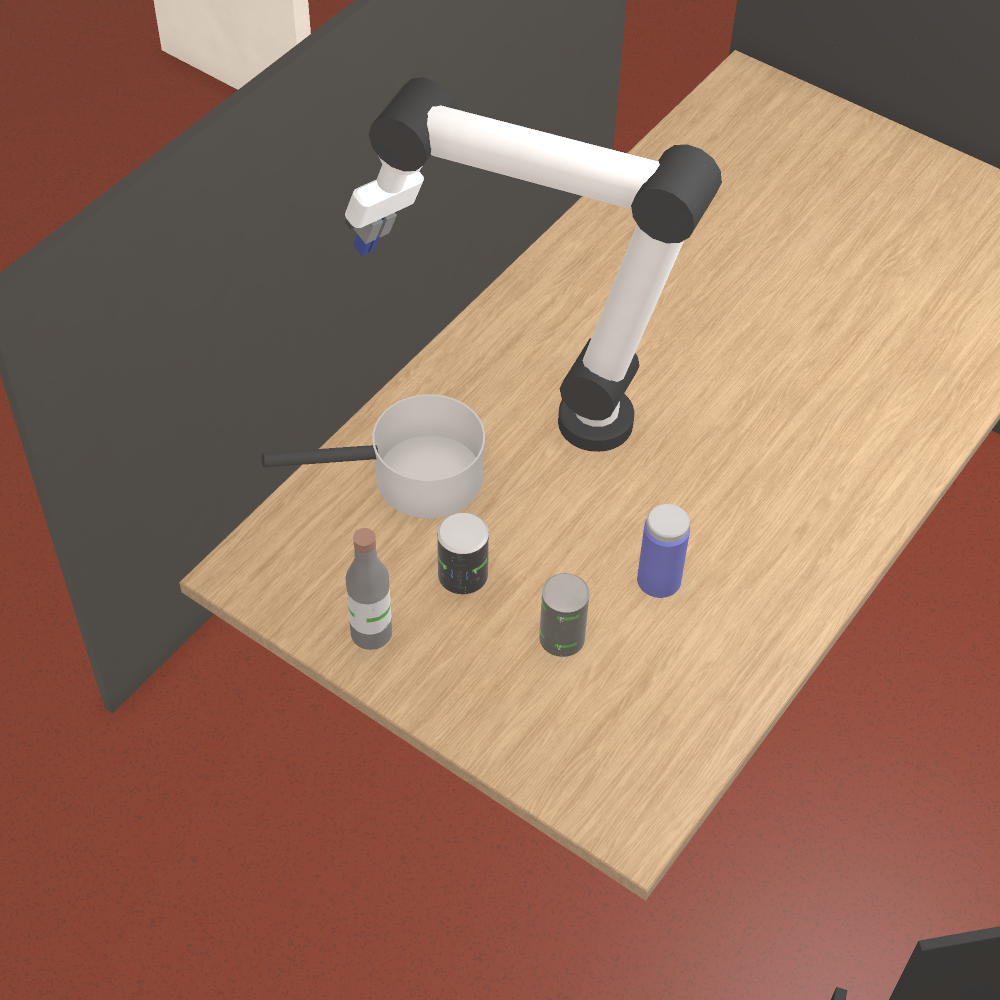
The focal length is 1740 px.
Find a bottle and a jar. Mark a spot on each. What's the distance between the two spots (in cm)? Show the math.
Bottle: pixel (368, 594), depth ≈ 238.9 cm
Jar: pixel (663, 550), depth ≈ 246.4 cm
Offset across the image ≈ 41.5 cm
Depth offset = 246.4 - 238.9 = 7.5 cm
Distance = √(offset across the image² + depth offset²) = √(41.5² + 7.5²) = 42.2 cm
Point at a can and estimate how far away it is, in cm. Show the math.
Position in the image: (463, 553)
Edge pixels: (463, 512), (463, 594)
Span in pixels = 594 - 512 = 82 px
Physical span ≈ 12.5 cm
Depth = focal length · physical span / span in pixels = 1740 · 12.5 / 82 = 265.2 cm
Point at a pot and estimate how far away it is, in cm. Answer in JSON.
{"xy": [415, 455], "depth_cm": 271.5}
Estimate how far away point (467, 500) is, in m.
2.65
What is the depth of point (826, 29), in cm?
318.7
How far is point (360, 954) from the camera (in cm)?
287.5
